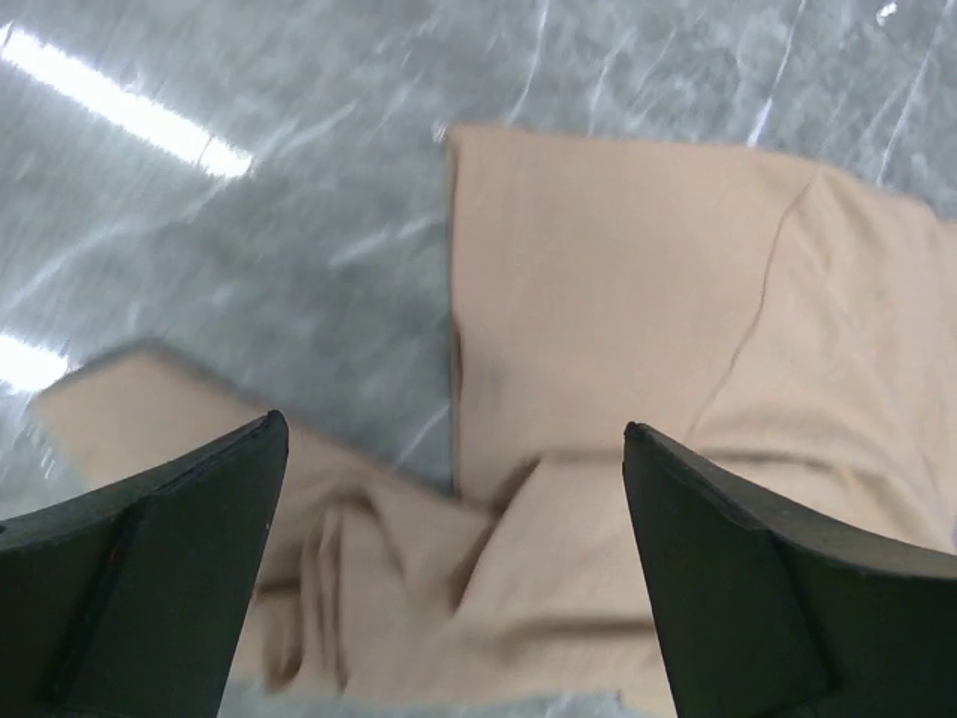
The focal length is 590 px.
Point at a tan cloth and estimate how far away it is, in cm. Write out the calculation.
Location: (749, 302)
Edges: (587, 689), (631, 143)
Size in the image = √((631 − 587)² + (689 − 143)²) = 548 px
True size ≈ 27.5 cm
Distance = focal length × true size / size in the image = 590 × 27.5 / 548 = 29.6 cm
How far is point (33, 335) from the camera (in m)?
0.19
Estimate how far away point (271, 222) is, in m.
0.21
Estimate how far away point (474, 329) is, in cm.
25.1
